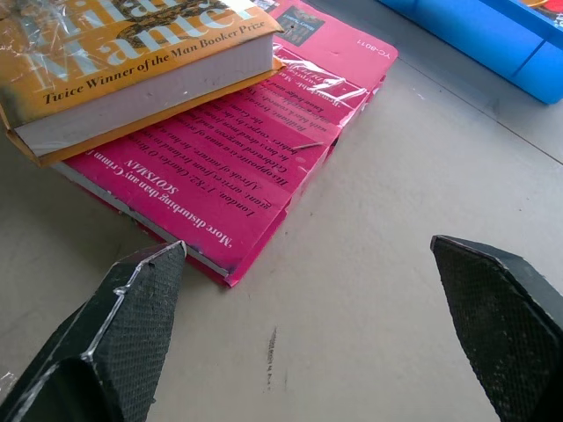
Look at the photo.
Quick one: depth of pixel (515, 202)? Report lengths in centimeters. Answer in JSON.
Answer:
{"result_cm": 23.2}
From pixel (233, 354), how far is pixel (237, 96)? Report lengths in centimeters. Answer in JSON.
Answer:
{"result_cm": 13.0}
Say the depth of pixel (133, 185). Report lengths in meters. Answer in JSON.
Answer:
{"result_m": 0.149}
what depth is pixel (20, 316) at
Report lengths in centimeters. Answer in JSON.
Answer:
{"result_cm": 14.0}
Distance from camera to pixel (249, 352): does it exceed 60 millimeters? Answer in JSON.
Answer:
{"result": true}
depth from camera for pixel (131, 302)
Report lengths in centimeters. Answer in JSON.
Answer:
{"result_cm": 6.8}
